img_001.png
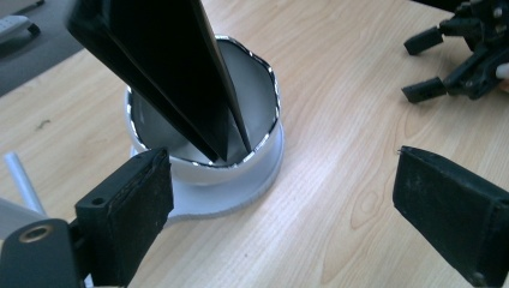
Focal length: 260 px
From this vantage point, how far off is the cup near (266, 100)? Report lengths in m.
About 0.251 m.
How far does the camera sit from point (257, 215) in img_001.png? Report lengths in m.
About 0.252 m.
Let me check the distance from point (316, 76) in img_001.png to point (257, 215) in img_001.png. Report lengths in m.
About 0.203 m.
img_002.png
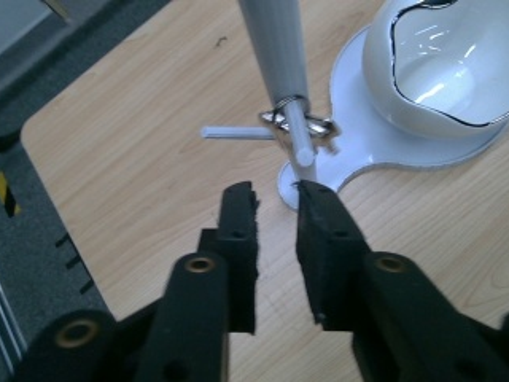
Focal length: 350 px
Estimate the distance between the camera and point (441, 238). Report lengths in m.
About 0.314 m.
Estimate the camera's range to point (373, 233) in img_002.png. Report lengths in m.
About 0.326 m.
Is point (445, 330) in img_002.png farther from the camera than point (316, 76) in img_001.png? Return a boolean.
False
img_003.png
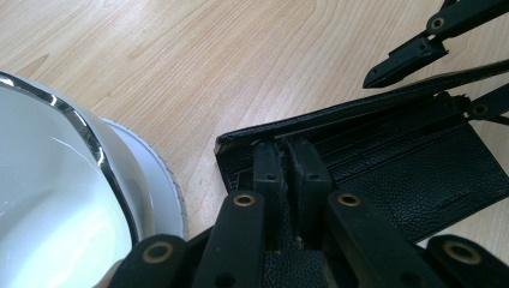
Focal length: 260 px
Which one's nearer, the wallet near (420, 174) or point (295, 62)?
The wallet near (420, 174).
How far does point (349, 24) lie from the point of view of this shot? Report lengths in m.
About 0.239 m.
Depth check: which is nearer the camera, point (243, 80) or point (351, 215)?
Point (351, 215).
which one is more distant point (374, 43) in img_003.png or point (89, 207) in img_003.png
Point (374, 43) in img_003.png.
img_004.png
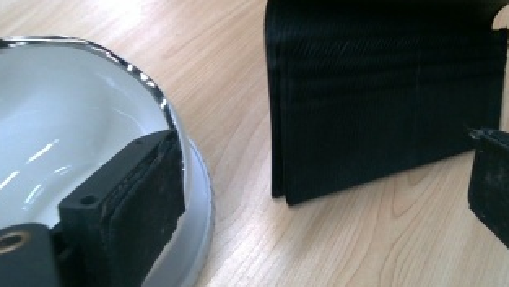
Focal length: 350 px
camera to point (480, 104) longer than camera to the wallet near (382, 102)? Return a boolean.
True
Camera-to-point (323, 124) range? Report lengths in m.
About 0.177 m.
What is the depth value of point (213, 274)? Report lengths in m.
About 0.216 m.
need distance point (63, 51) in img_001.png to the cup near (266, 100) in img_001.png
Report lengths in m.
About 1.524 m.
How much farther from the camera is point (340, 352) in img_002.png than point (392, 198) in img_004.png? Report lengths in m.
0.070 m.
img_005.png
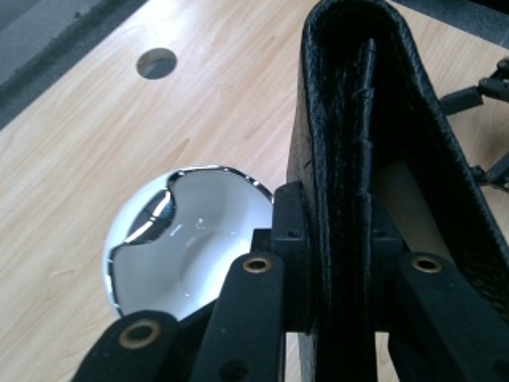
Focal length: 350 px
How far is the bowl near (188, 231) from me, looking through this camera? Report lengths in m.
About 0.310 m.
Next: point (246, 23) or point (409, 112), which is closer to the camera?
Point (409, 112).
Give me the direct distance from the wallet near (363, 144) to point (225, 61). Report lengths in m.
About 0.375 m.
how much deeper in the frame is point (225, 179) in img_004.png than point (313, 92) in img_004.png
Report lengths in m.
About 0.078 m.
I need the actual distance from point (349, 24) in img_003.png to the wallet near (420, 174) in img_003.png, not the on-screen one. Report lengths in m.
About 0.148 m.
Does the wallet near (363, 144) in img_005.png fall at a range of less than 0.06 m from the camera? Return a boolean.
False
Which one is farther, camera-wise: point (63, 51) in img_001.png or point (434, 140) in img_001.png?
Point (63, 51) in img_001.png.
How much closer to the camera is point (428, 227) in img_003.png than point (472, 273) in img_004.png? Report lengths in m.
0.045 m.
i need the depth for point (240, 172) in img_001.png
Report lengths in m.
About 0.214 m.
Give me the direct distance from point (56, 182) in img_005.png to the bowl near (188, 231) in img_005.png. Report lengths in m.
About 0.170 m.
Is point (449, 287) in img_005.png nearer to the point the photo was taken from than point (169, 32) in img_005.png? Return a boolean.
True
